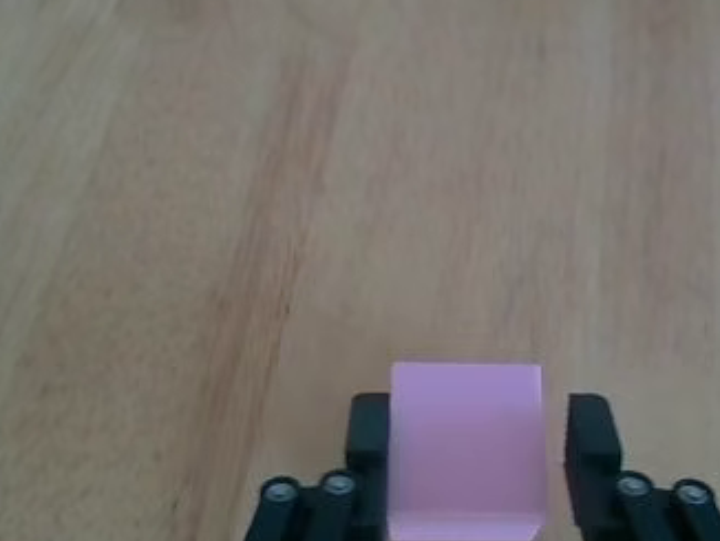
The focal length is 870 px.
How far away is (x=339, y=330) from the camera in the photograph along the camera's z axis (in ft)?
0.708

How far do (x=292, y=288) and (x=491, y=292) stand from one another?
50 mm

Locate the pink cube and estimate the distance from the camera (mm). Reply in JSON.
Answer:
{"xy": [467, 447], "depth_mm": 168}

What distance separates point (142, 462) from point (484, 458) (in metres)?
0.082

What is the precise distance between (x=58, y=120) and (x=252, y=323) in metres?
0.087

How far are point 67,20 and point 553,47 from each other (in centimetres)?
14.7

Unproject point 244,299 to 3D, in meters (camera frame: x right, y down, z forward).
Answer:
(-0.029, 0.007, 0.221)

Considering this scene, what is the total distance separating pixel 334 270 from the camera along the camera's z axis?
0.223 m

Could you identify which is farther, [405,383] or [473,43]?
[473,43]

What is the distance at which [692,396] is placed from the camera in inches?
7.96

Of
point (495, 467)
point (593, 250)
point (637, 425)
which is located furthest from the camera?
point (593, 250)

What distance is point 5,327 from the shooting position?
22.2 cm

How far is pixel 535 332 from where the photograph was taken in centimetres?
21.2

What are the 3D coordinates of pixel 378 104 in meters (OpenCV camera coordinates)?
(0.005, -0.047, 0.245)

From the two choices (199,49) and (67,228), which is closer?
(67,228)

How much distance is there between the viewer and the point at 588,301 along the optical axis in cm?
21.5

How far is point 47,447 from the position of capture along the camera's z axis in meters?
0.208

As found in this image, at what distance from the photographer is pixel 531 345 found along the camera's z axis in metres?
0.210
